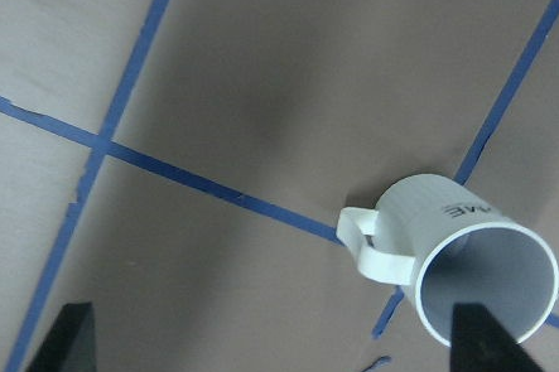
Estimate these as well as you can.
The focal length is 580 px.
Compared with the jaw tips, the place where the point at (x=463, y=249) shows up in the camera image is higher.
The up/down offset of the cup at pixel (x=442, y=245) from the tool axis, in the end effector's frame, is 1.7 inches down.
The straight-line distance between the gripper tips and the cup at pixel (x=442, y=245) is 8.8 inches.
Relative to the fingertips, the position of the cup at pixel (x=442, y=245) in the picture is higher.
